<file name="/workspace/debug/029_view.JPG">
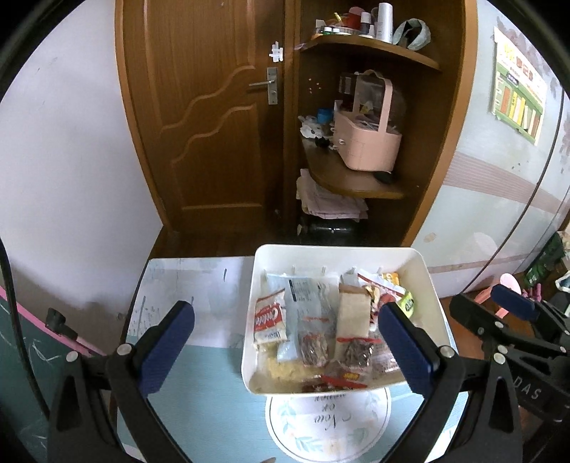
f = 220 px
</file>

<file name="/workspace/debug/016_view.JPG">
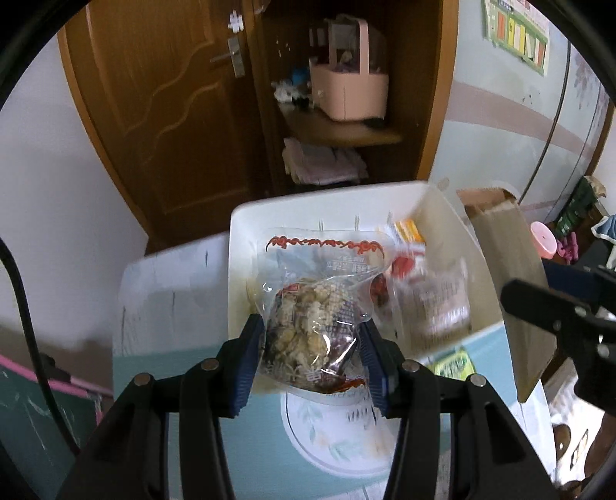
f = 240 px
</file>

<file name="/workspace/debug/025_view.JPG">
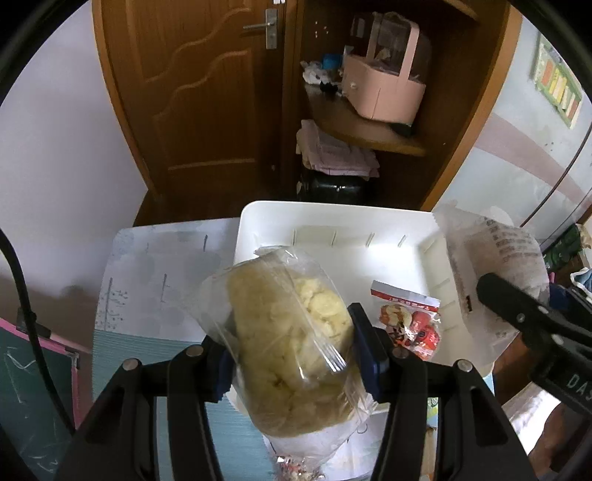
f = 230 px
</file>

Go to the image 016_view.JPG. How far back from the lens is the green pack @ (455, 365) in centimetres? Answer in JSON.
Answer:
{"answer_cm": 23.5}
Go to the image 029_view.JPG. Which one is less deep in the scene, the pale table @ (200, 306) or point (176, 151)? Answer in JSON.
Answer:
{"answer": "pale table @ (200, 306)"}
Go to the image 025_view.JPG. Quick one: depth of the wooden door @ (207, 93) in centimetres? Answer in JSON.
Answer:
{"answer_cm": 78.9}
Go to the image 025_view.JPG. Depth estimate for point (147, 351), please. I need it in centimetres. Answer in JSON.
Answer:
{"answer_cm": 25.0}
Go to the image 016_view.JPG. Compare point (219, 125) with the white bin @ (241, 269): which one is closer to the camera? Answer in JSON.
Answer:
{"answer": "white bin @ (241, 269)"}
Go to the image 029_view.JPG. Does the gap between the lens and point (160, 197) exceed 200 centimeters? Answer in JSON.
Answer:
{"answer": false}
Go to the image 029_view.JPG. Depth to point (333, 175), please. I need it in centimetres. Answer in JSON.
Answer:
{"answer_cm": 64.2}
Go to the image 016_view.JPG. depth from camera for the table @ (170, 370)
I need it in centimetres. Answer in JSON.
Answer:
{"answer_cm": 27.2}
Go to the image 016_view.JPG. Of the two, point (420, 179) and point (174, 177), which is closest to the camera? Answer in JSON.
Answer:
{"answer": "point (420, 179)"}
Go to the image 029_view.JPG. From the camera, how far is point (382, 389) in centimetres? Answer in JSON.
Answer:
{"answer_cm": 27.8}
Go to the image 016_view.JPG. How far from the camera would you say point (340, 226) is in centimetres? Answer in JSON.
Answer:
{"answer_cm": 38.0}
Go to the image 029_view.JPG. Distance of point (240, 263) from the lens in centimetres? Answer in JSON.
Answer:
{"answer_cm": 46.4}
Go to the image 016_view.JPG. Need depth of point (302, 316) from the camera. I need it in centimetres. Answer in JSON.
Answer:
{"answer_cm": 10.0}
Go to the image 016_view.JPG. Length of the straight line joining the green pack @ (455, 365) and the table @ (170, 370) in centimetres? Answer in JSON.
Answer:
{"answer_cm": 38.5}
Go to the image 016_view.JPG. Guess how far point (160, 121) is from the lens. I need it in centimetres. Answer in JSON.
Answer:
{"answer_cm": 79.0}
